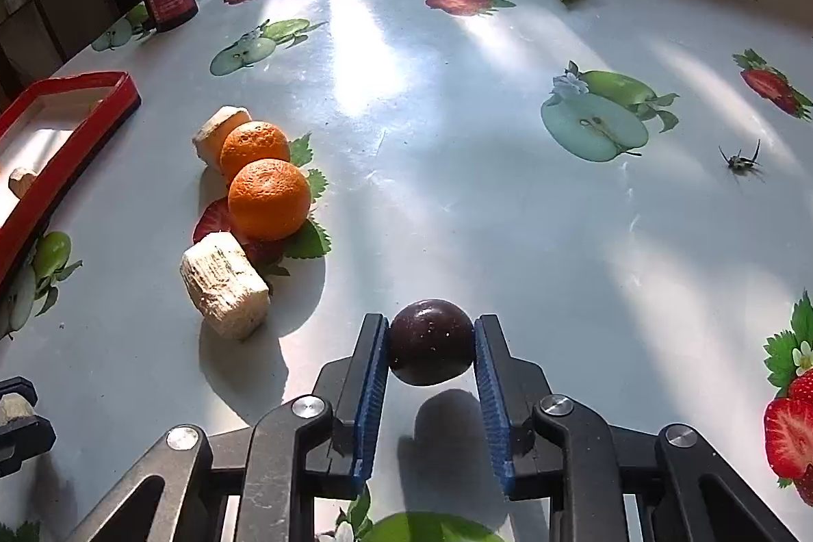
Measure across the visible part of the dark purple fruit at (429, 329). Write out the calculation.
Physical span ~ 2.5 cm
Edge pixels: (427, 299), (434, 384)
Span in pixels = sqrt((434 - 427)**2 + (384 - 299)**2) = 85 px
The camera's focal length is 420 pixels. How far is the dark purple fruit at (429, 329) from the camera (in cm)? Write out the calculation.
Depth = focal length * physical span / span in pixels = 420 * 2.5 / 85 = 12.4 cm
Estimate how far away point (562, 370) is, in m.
0.133
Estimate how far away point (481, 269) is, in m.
0.162
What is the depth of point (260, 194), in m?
0.159
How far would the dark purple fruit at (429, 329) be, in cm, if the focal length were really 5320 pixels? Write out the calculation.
Depth = focal length * physical span / span in pixels = 5320 * 2.5 / 85 = 156.5 cm
